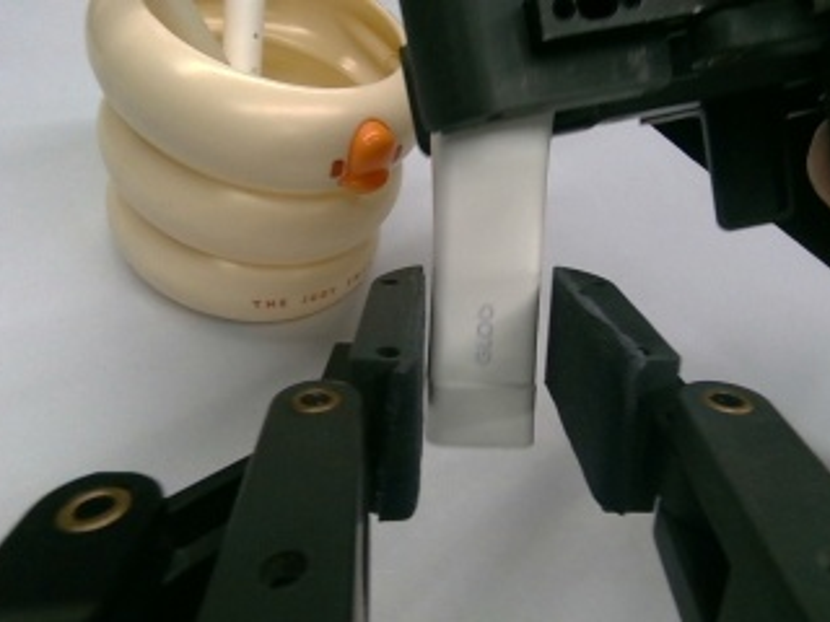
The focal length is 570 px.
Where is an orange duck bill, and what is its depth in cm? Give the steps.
Location: (369, 146)
Opposite edges: (349, 188), (388, 127)
Size in the image = √((388 − 349)² + (188 − 127)²) = 72 px
Actual size ≈ 2.1 cm
Depth = focal length × actual size ÷ size in the image = 570 × 2.1 ÷ 72 = 16.6 cm
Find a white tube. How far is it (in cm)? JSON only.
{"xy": [488, 312], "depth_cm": 9.4}
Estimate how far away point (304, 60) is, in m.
0.216
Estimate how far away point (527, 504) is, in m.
0.212
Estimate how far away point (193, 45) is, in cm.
16.1
